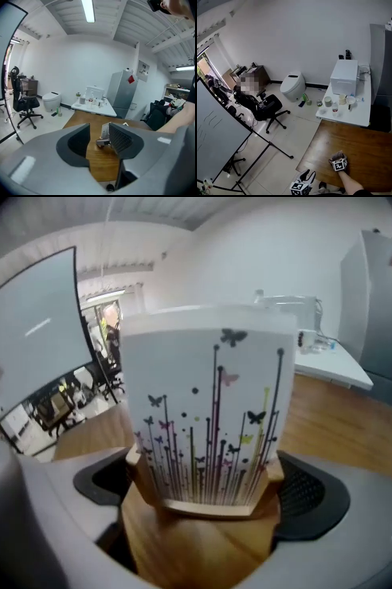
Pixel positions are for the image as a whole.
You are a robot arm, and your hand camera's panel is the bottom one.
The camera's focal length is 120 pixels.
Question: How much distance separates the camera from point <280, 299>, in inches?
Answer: 17.2 in.

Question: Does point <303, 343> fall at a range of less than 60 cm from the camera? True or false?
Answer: True.

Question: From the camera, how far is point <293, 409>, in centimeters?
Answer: 18.3 cm.

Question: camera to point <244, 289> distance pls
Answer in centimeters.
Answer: 112.5 cm.

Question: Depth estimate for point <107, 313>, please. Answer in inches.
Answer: 107.8 in.

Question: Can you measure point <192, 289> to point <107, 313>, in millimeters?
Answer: 2841 mm.

